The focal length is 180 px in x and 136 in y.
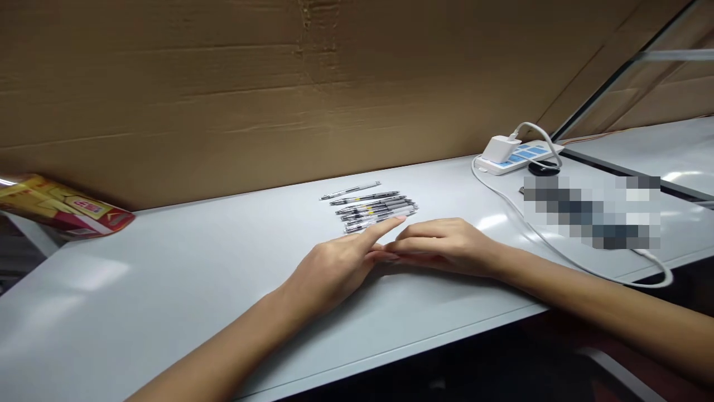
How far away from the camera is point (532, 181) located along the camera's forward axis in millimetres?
365

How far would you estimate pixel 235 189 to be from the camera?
15.11 inches

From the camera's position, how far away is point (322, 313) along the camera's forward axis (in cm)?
16.9

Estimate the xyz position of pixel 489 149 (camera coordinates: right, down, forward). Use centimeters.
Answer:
(27.6, -15.2, 39.1)

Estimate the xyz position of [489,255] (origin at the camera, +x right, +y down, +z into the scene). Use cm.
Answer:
(12.5, 7.3, 17.7)

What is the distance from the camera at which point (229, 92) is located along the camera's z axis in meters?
0.264

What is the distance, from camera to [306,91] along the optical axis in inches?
11.35

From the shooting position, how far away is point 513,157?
0.399m

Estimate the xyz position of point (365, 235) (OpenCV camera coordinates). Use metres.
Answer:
(0.000, 0.044, 0.169)

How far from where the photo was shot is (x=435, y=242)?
0.577 ft

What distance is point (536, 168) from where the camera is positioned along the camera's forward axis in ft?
1.260

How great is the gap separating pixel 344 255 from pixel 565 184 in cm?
46.2

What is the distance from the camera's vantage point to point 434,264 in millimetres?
199
